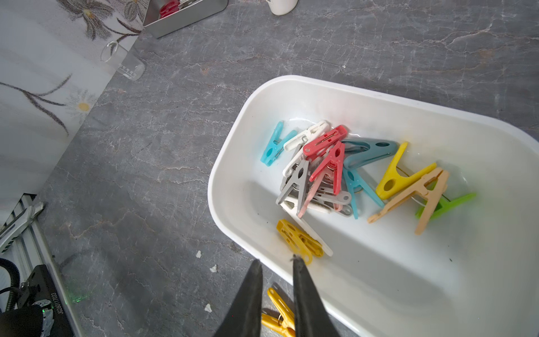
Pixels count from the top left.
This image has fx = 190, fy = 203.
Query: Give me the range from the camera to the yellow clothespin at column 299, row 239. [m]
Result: ~0.194 m.
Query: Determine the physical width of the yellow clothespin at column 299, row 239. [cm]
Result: ~2.3 cm.
